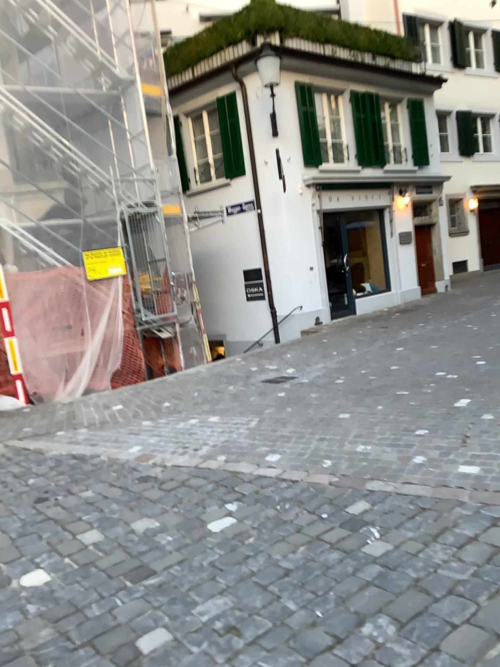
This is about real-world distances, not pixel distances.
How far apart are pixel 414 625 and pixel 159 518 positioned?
5.71ft

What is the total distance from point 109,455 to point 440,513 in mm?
2866

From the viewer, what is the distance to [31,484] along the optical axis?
422 cm

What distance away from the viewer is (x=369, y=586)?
2.35 meters

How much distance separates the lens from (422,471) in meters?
3.49

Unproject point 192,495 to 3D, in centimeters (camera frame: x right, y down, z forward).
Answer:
(-37, 112, 365)

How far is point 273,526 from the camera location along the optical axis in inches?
120

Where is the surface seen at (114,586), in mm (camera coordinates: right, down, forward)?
(-642, 1242, 2627)

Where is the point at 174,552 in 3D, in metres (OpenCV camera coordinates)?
(-0.39, 1.19, 2.90)

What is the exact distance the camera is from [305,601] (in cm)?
230

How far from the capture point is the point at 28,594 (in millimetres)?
2652

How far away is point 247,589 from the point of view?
2.45m

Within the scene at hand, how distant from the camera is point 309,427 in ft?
15.8

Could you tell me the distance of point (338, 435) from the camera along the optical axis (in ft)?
14.7

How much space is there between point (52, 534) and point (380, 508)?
1952mm
